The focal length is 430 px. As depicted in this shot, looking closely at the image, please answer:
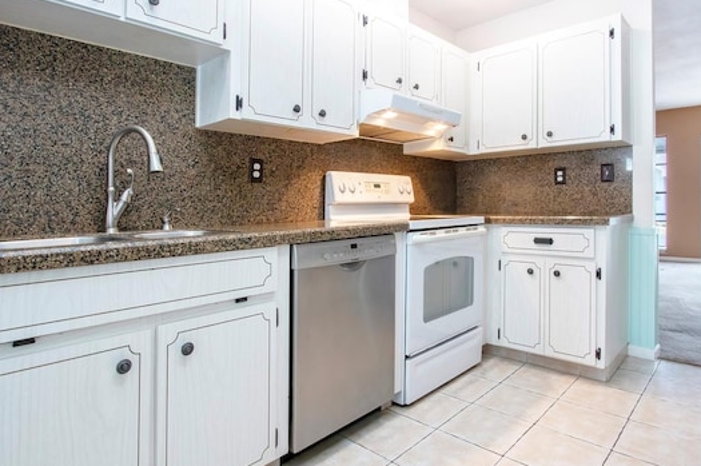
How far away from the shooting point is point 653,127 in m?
2.81

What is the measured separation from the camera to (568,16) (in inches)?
123

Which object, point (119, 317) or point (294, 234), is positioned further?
point (294, 234)

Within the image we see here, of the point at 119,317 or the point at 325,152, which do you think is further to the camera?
the point at 325,152

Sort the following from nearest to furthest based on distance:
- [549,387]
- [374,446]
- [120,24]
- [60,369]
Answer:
[60,369] → [120,24] → [374,446] → [549,387]

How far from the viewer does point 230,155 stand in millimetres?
2093

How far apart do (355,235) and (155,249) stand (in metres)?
0.83

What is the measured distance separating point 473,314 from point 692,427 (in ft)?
3.62

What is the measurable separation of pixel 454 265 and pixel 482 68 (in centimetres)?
153

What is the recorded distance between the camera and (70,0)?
133 centimetres

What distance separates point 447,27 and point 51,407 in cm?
364

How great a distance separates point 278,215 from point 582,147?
209cm

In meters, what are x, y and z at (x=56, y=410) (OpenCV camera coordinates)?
(-0.69, 0.42, 1.01)

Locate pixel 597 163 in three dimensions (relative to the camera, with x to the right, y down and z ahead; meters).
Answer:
(1.68, -0.47, 2.99)

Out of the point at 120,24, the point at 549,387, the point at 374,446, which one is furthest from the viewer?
the point at 549,387

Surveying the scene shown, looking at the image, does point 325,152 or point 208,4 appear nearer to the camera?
point 208,4

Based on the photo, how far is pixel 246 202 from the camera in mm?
2158

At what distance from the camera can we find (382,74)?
7.93 feet

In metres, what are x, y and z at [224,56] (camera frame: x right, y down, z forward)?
(-0.52, -0.73, 1.79)

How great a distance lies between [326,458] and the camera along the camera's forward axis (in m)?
1.71

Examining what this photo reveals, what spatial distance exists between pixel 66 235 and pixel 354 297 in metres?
1.08

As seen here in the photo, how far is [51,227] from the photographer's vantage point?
1541mm

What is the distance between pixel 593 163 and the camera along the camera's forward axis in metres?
3.01
